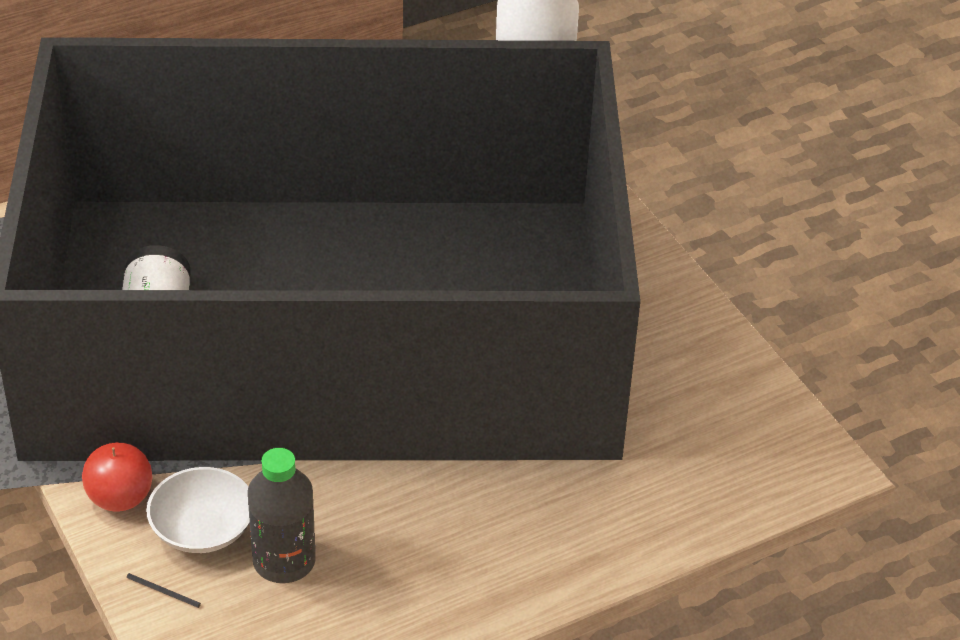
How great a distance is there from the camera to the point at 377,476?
2055 millimetres

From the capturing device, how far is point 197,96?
223.1 cm

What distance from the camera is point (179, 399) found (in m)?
2.000

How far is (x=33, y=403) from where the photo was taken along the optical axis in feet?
6.558

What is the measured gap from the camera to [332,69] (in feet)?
7.252

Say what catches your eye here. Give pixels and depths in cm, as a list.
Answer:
- bottle (281, 519): 189.1 cm

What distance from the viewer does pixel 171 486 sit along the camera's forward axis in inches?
79.04

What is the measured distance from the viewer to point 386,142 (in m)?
2.282

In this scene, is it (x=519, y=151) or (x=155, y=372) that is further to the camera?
(x=519, y=151)

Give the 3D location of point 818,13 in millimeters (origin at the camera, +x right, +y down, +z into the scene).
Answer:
(610, -553, 3747)

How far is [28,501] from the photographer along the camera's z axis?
287.4 cm

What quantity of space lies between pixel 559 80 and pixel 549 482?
452 millimetres

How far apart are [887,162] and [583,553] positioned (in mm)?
1643

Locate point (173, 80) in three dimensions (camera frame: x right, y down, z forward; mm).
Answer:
(-327, -255, 2215)

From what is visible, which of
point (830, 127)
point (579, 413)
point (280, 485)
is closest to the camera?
point (280, 485)

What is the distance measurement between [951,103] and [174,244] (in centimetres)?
174.7

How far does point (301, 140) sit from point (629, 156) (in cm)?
125.1
